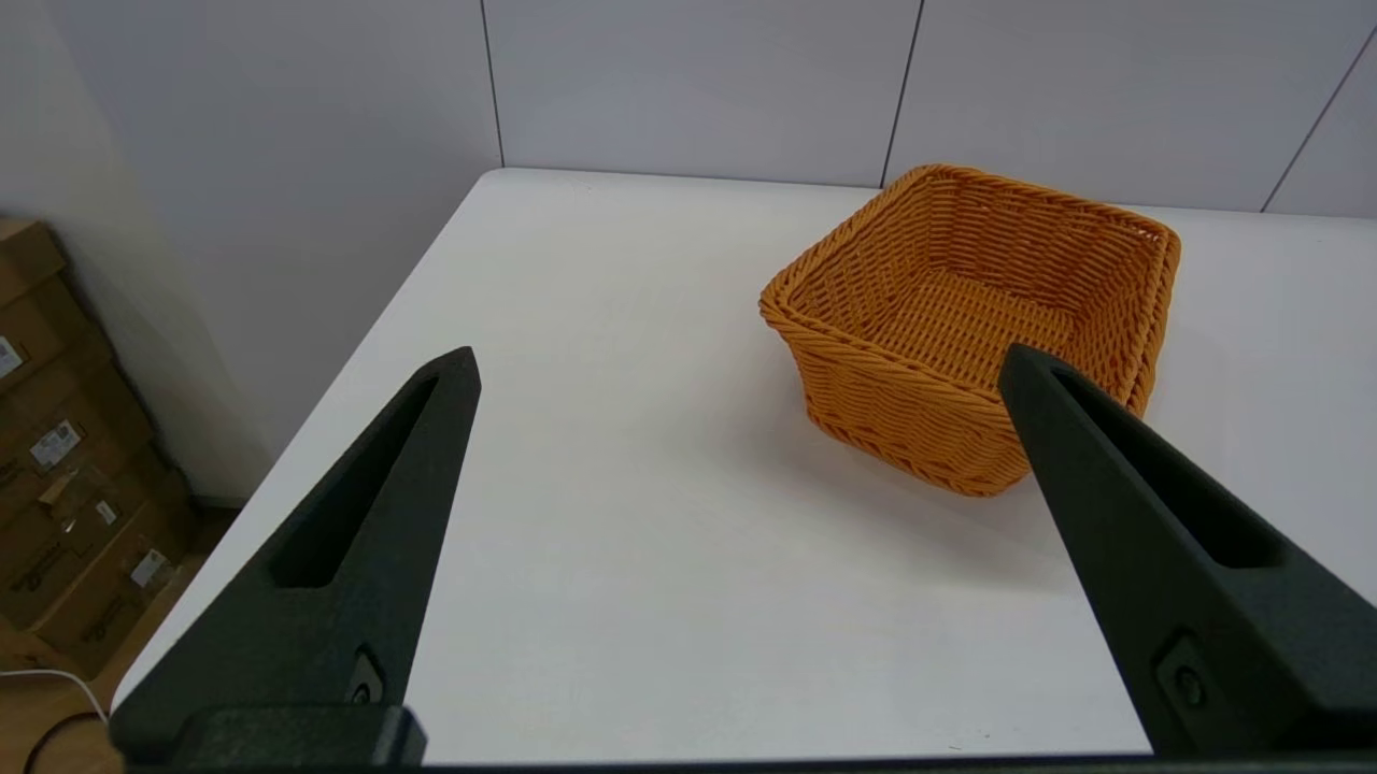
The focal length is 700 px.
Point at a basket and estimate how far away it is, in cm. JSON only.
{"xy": [977, 261], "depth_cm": 56.6}
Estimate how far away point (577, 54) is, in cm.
63.5
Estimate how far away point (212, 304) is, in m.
0.84
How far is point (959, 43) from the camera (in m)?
0.62
